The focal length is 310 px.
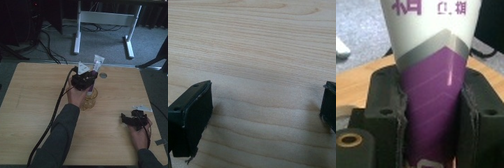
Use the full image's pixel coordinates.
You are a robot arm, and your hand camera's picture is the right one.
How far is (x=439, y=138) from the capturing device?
0.296 feet

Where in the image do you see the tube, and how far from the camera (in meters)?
(433, 88), 0.087 meters

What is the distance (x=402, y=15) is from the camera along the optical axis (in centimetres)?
8.3

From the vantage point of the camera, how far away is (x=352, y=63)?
1.474 m

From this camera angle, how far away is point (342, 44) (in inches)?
59.37

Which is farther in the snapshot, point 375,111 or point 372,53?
point 372,53

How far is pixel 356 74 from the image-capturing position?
0.447 m

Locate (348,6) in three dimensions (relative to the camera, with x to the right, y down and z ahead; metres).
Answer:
(-0.465, -0.500, 1.957)

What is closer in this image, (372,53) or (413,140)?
(413,140)

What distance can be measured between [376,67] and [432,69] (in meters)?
0.390

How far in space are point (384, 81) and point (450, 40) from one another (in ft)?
0.078

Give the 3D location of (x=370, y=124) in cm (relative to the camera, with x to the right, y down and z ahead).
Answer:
(-1.2, 1.0, 7.7)

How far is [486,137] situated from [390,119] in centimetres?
2.4

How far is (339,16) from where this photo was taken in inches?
72.28

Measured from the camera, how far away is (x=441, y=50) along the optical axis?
8.5 cm

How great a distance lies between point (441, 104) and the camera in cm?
8.8

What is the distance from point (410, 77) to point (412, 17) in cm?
1.7
